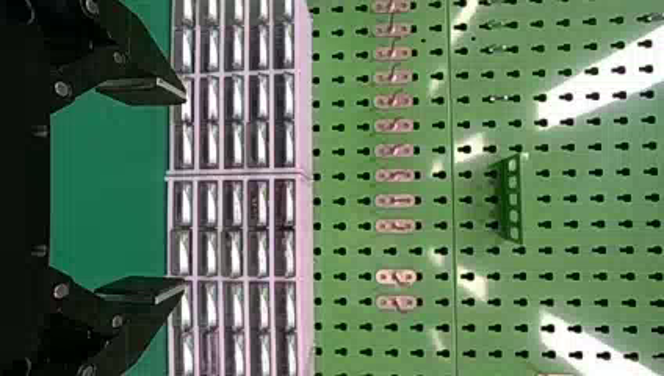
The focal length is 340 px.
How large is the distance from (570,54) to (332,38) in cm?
47.1

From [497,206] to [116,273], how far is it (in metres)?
0.645

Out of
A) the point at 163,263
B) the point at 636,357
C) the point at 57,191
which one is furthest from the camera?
the point at 636,357

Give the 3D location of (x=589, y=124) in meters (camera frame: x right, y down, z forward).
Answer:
(0.497, -0.130, 0.649)

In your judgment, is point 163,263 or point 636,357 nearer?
point 163,263

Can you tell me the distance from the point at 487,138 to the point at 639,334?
1.514 ft

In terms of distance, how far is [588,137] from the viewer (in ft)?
2.128

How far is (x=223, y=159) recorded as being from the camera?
546mm

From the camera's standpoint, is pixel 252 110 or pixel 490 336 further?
pixel 490 336

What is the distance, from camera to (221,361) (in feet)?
1.744

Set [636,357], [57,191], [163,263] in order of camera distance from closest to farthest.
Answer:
1. [57,191]
2. [163,263]
3. [636,357]

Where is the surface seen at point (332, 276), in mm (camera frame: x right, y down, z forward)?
(-2, 170, 676)

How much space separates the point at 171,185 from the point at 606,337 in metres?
0.835

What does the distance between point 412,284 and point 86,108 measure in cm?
59.1

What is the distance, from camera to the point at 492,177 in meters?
0.663

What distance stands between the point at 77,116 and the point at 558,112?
783mm

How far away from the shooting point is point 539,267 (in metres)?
0.646

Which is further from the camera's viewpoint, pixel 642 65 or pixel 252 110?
pixel 642 65

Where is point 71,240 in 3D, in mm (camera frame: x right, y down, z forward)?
(-290, 55, 370)

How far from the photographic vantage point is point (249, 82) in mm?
549

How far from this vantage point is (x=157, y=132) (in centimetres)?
53.0

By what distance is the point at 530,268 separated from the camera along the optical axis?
64.7 centimetres

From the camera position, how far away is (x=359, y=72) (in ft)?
2.256
